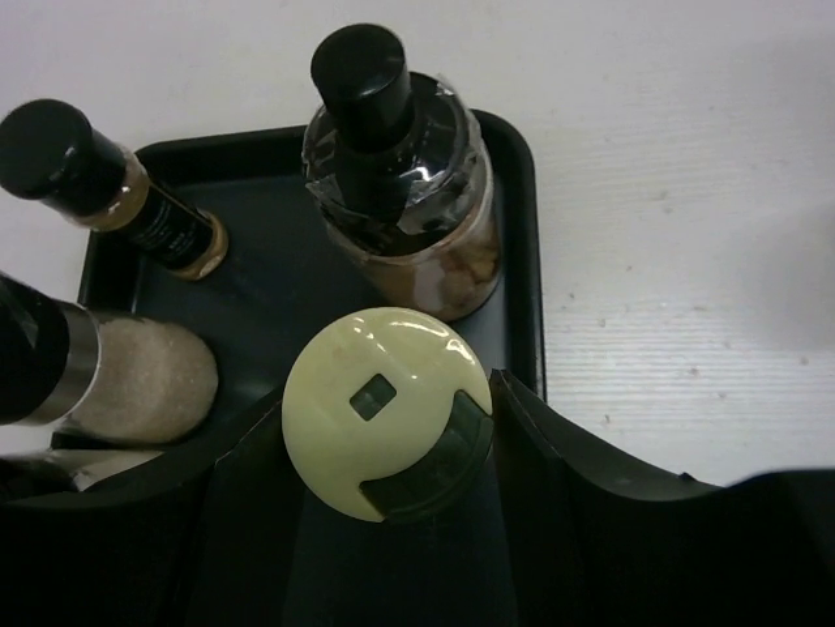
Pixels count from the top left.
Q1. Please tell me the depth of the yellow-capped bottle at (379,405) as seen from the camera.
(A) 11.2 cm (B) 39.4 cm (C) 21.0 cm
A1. (A) 11.2 cm

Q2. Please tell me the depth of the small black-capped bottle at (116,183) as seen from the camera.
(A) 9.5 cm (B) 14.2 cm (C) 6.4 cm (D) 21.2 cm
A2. (D) 21.2 cm

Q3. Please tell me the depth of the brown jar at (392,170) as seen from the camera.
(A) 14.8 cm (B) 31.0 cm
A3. (A) 14.8 cm

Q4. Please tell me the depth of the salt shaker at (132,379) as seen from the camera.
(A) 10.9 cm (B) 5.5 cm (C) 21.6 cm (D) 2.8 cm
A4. (C) 21.6 cm

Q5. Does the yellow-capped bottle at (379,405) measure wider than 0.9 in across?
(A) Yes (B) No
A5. (A) Yes

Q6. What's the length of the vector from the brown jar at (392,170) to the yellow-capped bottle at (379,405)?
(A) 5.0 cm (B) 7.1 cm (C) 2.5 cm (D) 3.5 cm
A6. (B) 7.1 cm

